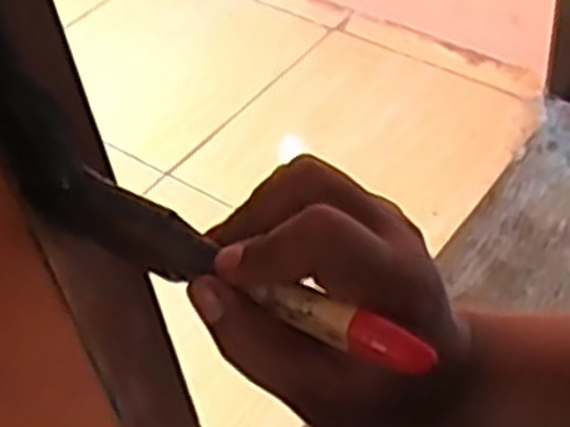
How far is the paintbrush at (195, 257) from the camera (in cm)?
31.5
